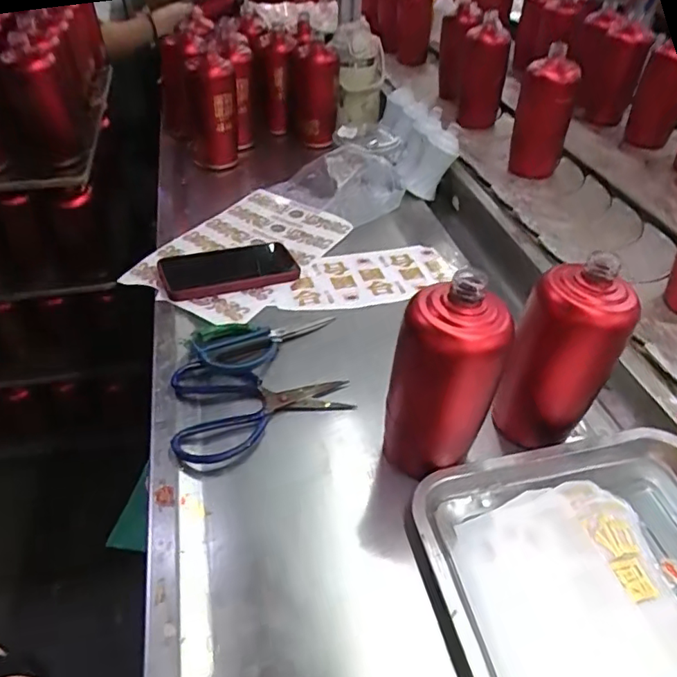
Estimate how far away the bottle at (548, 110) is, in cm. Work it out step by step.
Edge pixels: (560, 41), (526, 178)
True size across the line of sight ≈ 22.8 cm
Size in the image = √((560 - 526)² + (178 - 41)²) = 141 px
Focal length ≈ 550 px
Distance from the camera = focal length × true size / size in the image = 550 × 22.8 / 141 = 88.9 cm
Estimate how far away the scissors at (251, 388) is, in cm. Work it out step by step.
Edge pixels: (171, 381), (348, 384)
True size across the line of sight ≈ 17.3 cm
Size in the image = √((348 - 171)² + (384 - 381)²) = 177 px
Distance from the camera = focal length × true size / size in the image = 550 × 17.3 / 177 = 53.8 cm
